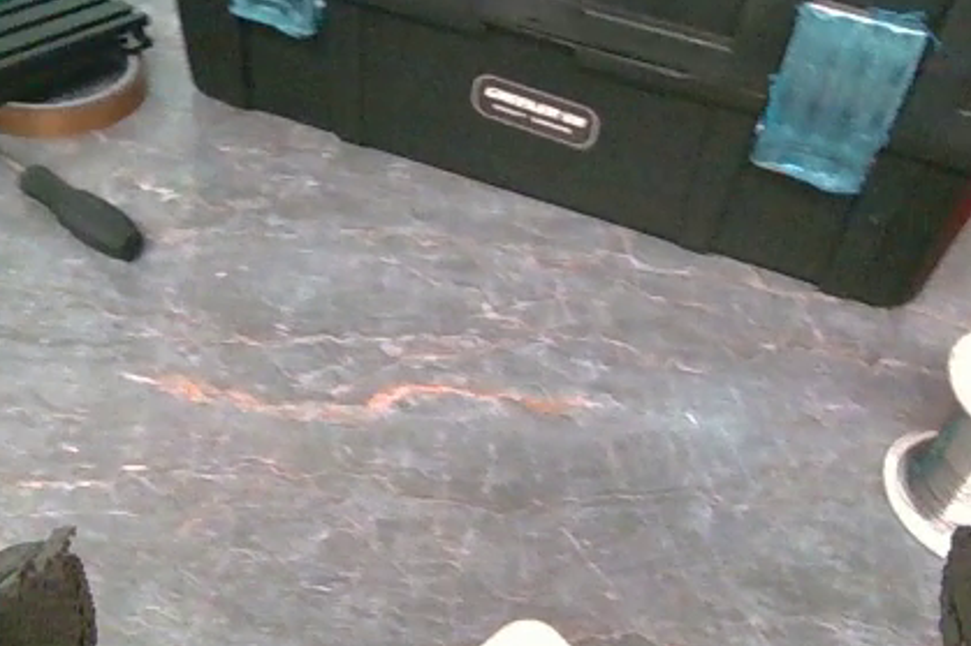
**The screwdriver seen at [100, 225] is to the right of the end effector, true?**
no

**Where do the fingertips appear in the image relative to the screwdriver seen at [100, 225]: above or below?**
below

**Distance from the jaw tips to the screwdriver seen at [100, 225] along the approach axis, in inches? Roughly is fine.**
11

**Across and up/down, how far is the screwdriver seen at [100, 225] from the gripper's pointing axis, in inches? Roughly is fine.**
left 7 and down 3

